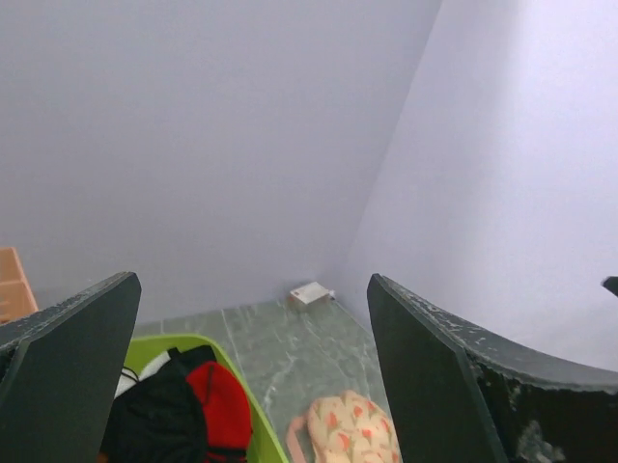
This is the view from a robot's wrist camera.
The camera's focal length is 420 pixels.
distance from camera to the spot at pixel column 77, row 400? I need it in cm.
around 9.9 cm
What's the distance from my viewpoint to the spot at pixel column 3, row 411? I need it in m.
around 0.070 m
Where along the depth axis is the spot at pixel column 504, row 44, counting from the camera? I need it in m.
around 0.849 m
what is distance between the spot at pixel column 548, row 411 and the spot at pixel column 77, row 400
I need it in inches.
around 4.0 in
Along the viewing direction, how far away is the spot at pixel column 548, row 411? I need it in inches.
around 2.3 in
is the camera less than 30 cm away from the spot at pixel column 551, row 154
no
